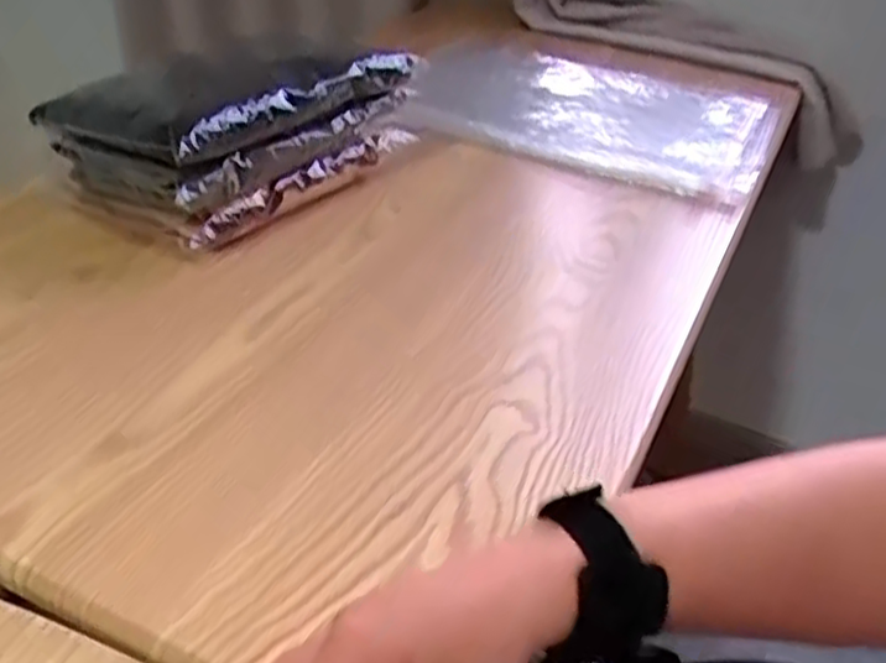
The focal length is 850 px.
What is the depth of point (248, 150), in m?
0.686
